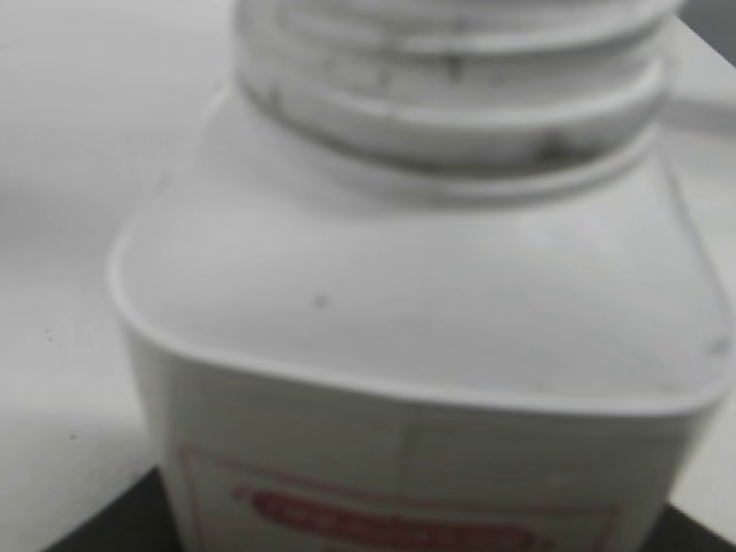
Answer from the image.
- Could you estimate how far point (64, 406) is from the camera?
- 5.3 in
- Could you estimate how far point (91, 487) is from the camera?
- 4.9 in
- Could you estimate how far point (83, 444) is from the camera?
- 5.1 in
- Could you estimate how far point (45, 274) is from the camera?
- 6.3 in
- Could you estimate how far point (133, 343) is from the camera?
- 5.8 in
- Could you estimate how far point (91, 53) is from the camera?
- 9.6 in
